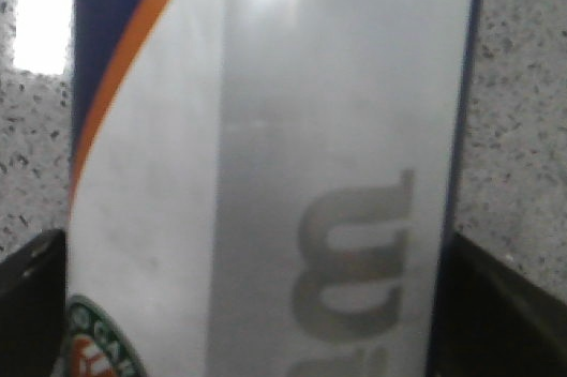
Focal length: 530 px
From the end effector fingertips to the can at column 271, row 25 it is 0.064 metres.
